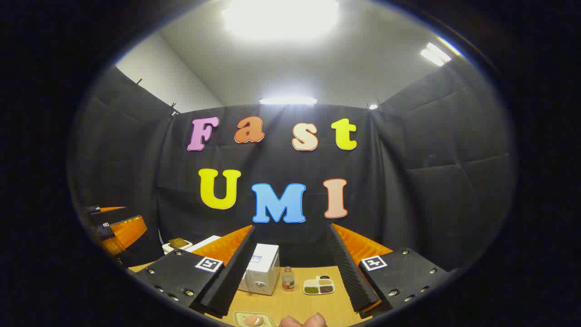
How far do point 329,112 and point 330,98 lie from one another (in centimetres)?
206.4

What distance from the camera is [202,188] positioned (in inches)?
34.27

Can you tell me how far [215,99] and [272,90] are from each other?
52.93 inches

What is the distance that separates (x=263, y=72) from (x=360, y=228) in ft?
9.396

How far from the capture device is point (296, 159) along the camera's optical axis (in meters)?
0.956

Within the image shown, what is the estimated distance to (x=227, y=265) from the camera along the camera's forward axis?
0.067 m

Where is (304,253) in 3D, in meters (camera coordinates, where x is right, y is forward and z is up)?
(0.085, 0.769, -0.622)

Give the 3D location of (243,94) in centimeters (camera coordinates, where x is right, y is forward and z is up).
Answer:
(-102.7, 268.5, 178.8)

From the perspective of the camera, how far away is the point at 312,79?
220.4 centimetres

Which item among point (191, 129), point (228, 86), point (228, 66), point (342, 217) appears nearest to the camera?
point (342, 217)

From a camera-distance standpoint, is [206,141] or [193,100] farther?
[193,100]

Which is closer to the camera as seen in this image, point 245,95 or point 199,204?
point 199,204

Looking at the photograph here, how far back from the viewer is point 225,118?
40.53 inches

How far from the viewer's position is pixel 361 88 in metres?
2.241

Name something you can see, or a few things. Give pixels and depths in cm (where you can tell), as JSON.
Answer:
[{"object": "small bottle", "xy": [288, 278]}, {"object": "microwave", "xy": [260, 268], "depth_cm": 43.4}]

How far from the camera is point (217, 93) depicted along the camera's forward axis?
8.327 ft

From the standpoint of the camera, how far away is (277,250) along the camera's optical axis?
62.3cm

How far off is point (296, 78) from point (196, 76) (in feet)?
6.568
